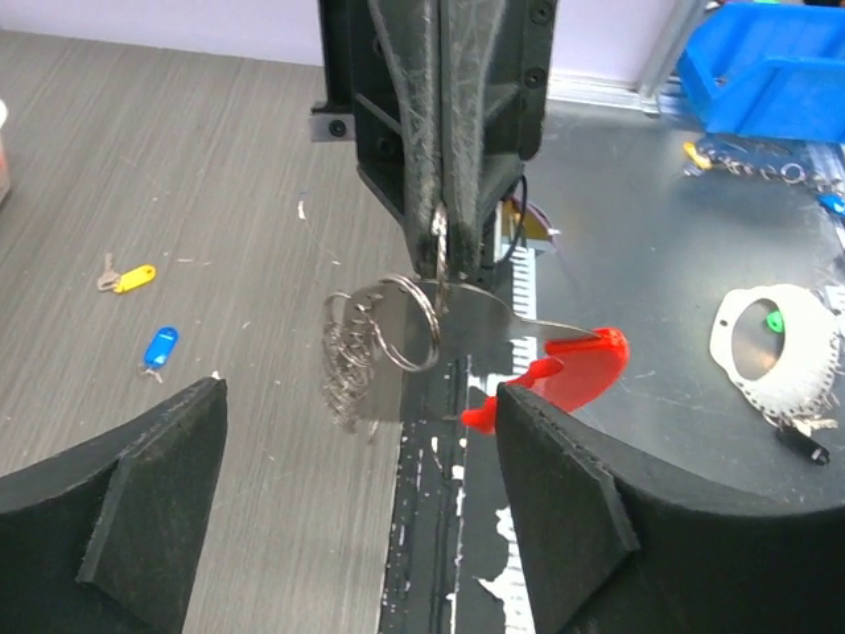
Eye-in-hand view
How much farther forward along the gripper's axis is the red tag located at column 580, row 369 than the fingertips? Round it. 1 centimeter
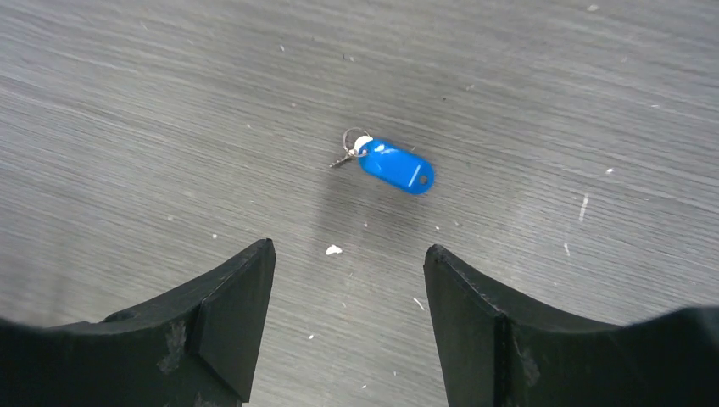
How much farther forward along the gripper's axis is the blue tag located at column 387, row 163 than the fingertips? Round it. 8 centimeters
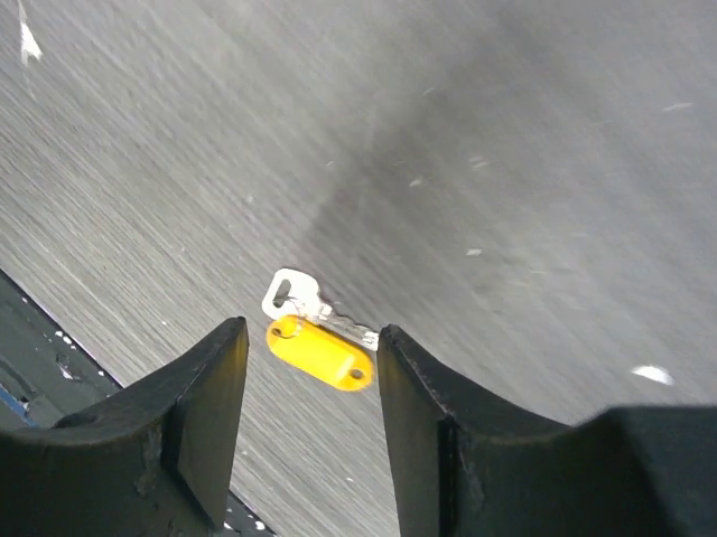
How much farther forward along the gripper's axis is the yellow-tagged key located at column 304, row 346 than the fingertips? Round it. 3 centimeters
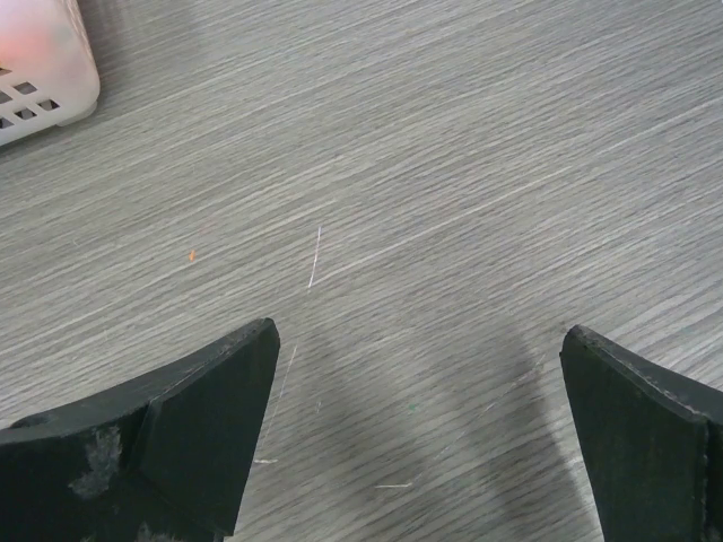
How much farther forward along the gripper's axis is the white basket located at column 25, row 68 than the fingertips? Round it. 11 centimeters
